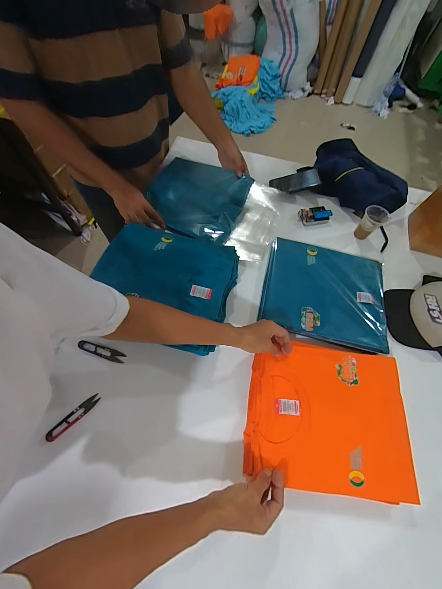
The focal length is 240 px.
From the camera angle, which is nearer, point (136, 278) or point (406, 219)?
point (136, 278)

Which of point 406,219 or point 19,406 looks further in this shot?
point 406,219

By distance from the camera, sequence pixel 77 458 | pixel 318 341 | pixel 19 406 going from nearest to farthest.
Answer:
pixel 19 406
pixel 77 458
pixel 318 341

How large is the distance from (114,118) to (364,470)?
1006 millimetres

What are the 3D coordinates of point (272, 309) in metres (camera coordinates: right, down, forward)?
(0.133, 0.039, 0.615)

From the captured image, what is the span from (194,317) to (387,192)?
73.7 centimetres

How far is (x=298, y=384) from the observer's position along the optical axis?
0.553m

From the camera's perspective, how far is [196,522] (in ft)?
1.214

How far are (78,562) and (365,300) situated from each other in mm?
748

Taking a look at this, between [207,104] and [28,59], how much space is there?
560mm

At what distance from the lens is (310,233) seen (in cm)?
78.2

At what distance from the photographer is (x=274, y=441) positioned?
49.5 centimetres

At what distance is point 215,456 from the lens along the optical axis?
1.672ft

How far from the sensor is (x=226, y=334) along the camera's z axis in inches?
18.96

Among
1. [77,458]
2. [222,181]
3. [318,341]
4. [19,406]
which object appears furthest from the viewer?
[222,181]

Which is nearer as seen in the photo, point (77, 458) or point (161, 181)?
point (77, 458)

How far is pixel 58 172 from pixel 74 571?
171.1 cm

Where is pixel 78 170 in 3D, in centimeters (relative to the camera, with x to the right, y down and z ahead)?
(-38.9, -33.8, 65.6)

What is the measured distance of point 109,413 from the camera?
534mm

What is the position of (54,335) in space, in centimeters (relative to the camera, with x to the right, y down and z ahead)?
(-22.8, 5.5, 32.9)

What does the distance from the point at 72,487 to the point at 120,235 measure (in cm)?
53.5

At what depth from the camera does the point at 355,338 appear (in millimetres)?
629

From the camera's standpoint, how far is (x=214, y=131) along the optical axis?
3.144ft
